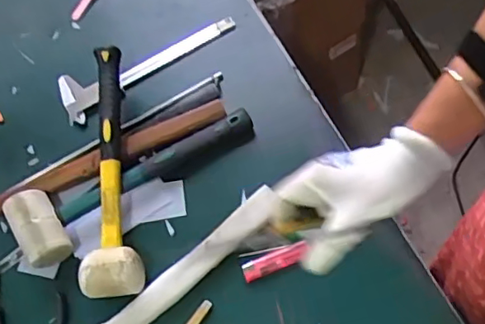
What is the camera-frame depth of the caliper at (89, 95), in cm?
68.9
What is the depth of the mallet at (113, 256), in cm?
61.0
